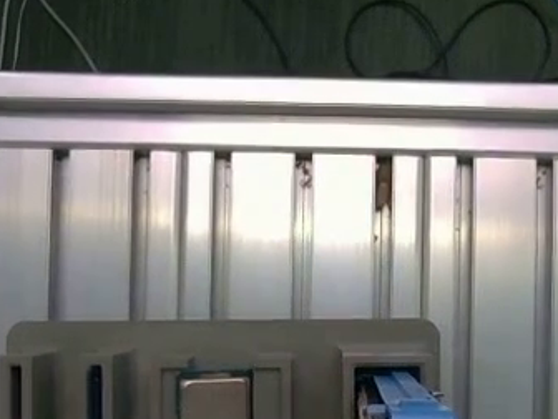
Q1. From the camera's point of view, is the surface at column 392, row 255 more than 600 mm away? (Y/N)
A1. N

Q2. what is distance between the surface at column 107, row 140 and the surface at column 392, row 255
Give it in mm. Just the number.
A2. 152

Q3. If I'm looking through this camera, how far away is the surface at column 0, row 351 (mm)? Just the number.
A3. 332

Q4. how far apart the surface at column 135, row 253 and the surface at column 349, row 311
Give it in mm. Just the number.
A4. 110

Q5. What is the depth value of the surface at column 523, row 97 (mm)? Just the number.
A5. 325

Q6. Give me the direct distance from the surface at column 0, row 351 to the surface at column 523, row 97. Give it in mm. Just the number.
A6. 287

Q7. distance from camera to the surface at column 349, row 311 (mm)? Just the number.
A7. 318

